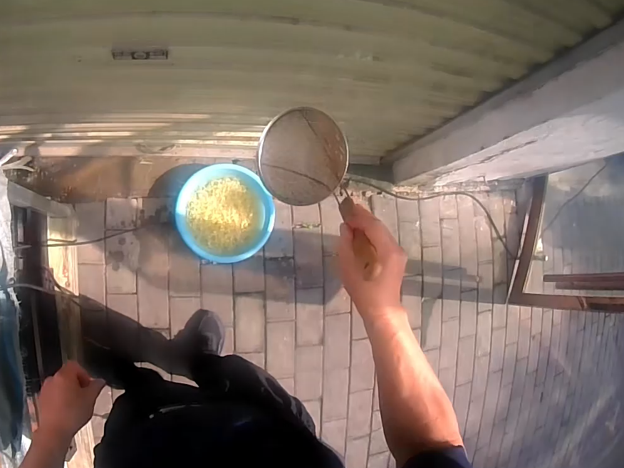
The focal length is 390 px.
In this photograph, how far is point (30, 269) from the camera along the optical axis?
873 millimetres

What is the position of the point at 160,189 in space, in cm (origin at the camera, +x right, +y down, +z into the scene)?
(-58.0, -17.0, 139.9)

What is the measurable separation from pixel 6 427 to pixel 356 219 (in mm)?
755

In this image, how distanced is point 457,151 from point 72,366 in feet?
4.770

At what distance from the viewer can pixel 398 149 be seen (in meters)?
1.517

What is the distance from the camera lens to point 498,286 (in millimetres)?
1991

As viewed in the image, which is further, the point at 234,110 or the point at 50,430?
the point at 234,110

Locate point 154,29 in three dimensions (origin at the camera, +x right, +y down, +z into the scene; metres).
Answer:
(-0.275, -0.374, 0.588)

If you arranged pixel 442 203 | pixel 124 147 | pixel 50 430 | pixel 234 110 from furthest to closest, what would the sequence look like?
1. pixel 442 203
2. pixel 124 147
3. pixel 234 110
4. pixel 50 430

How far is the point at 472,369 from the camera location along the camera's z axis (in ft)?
6.211

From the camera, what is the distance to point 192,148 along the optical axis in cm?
133.3

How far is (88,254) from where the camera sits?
125.8 centimetres

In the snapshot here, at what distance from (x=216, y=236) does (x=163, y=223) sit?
0.212 metres

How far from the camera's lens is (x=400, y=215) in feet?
5.792

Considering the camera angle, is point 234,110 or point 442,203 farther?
point 442,203

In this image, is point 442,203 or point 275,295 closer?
point 275,295

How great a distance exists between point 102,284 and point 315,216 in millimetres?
878

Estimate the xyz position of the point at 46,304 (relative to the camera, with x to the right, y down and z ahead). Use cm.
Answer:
(-79.6, 24.1, 96.8)

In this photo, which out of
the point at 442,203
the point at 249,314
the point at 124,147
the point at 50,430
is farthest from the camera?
the point at 442,203

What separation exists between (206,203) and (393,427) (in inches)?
43.83

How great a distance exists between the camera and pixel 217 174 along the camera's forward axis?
4.647 feet

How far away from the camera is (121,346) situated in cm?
134.0

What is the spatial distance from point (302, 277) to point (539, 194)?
1585 mm
